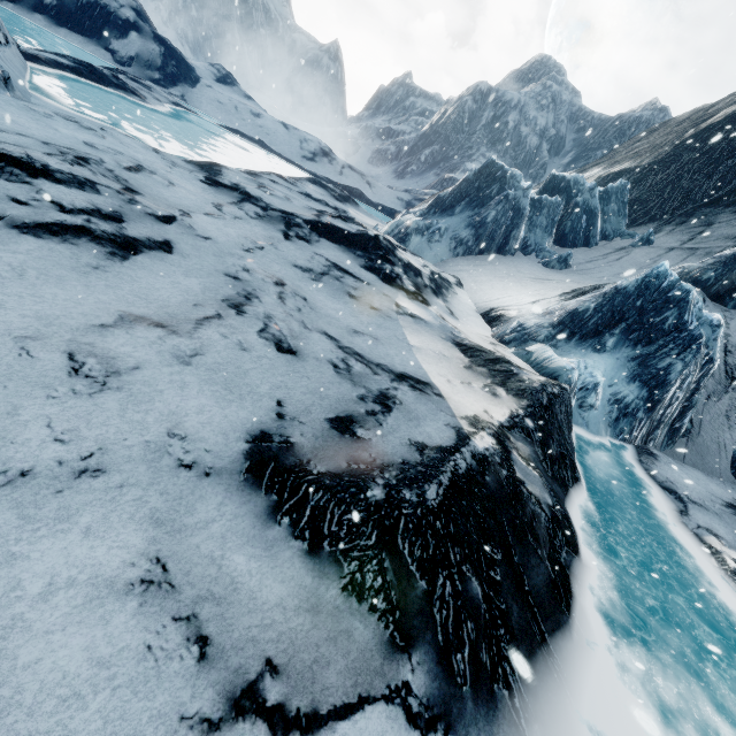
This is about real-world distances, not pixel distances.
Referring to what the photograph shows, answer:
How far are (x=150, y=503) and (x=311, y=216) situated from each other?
43.8 feet

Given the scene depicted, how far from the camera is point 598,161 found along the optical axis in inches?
1395

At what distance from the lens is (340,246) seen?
46.4 feet

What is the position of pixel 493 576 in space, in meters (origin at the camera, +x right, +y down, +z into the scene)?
(1.65, 2.73, 4.81)

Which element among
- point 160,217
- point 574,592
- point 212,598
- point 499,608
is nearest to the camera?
point 212,598

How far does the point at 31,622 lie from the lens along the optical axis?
8.78 ft

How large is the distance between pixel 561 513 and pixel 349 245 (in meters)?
11.5

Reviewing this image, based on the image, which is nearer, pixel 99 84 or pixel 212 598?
pixel 212 598

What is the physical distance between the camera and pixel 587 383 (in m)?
13.5

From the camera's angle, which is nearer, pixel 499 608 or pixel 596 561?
pixel 499 608

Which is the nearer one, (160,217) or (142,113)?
(160,217)

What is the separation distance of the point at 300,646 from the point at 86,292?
19.5 ft

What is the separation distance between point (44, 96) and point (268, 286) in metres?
15.3

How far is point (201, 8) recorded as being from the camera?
6475 cm

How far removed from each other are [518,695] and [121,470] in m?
4.99

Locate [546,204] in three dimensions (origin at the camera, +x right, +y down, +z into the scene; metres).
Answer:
(13.10, -12.00, 26.95)

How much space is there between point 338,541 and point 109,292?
5.48 meters

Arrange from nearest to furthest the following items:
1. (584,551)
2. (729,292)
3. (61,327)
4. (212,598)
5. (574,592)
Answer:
(212,598) < (61,327) < (574,592) < (584,551) < (729,292)

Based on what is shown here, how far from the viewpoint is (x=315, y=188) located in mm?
26594

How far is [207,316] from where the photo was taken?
6.76 m

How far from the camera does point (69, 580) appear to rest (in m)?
2.98

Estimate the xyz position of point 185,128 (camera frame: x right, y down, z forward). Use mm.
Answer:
(-12460, -16391, 25156)

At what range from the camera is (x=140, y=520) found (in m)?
3.61
